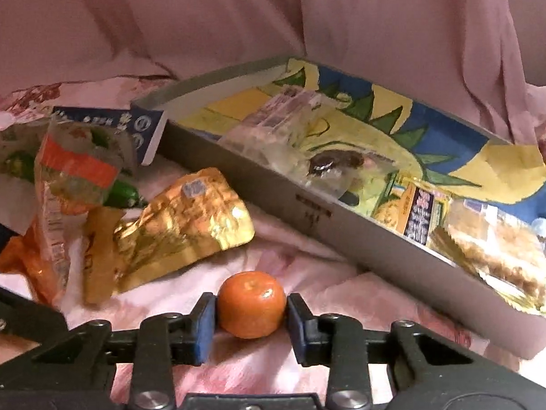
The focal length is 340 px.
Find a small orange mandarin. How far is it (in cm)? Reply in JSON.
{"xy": [251, 310], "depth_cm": 13.3}
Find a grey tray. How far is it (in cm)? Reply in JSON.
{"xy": [292, 199], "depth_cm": 19.5}
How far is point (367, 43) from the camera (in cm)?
39.9
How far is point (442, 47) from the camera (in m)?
0.356
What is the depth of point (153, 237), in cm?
18.3
